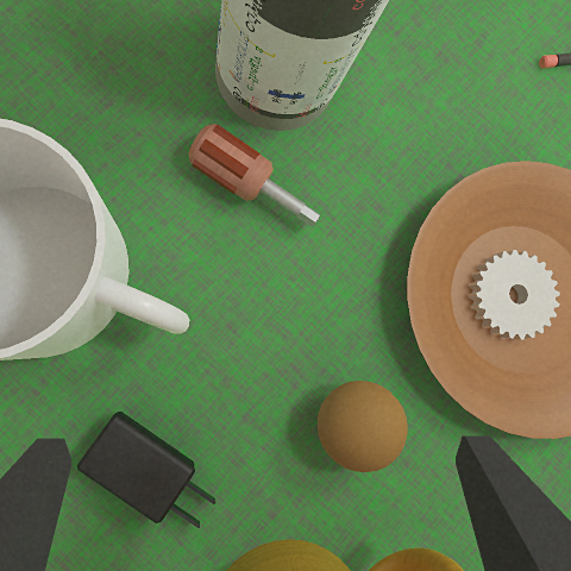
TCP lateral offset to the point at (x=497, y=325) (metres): 0.127 right
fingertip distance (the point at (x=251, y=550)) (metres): 0.165
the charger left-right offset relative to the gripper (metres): 0.055 left
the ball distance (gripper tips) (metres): 0.120
